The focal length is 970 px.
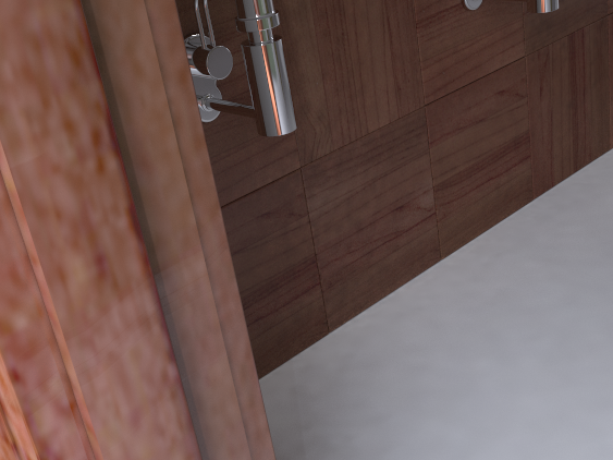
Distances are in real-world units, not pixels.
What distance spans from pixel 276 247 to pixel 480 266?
0.47 metres

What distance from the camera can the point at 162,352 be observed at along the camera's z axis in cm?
56

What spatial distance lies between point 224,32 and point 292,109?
8.0 inches

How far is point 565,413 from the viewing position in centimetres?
139

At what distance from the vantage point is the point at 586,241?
6.13 ft

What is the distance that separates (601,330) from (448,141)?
473 mm

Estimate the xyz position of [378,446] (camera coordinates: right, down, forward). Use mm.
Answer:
(105, 317, 1398)

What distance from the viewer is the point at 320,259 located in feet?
5.42

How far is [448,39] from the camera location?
177 centimetres

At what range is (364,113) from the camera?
1.65m

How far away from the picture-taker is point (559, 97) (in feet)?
6.76

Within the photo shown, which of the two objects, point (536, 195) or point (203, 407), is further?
point (536, 195)

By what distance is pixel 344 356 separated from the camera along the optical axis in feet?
5.36

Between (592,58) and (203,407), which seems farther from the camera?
(592,58)

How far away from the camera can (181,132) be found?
578 mm

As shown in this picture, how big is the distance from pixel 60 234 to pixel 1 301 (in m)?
0.04

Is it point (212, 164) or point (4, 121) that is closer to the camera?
point (4, 121)

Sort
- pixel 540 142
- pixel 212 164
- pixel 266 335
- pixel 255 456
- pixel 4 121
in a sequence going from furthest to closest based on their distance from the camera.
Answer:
pixel 540 142 → pixel 266 335 → pixel 212 164 → pixel 255 456 → pixel 4 121

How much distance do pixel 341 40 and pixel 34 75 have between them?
3.77ft

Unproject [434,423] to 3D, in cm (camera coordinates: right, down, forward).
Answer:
(19, 29, 143)

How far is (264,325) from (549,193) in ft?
2.69

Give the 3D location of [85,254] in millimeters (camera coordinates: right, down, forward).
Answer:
(-116, 13, 512)

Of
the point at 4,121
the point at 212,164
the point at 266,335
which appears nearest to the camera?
the point at 4,121
